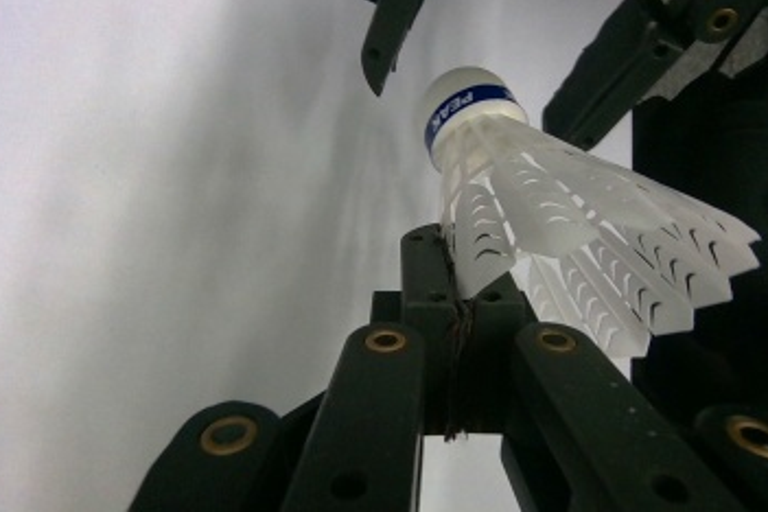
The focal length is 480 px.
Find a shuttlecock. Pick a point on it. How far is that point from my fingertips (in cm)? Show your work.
Where the fingertips would meet: at (438, 281), depth ≈ 11.4 cm
Shuttlecock: at (545, 226), depth ≈ 7.6 cm
Forward = object depth − fingertip depth = 7.6 − 11.4 = -3.8 cm
Right of the fingertips ≈ 1.4 cm
Down from the fingertips ≈ -1.1 cm
Straight-line distance = √(forward² + right² + down²) = √((-3.8)² + 1.4² + (-1.1)²) = 4.2 cm
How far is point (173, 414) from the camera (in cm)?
16.2
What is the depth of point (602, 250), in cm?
9.5
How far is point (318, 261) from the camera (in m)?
0.184
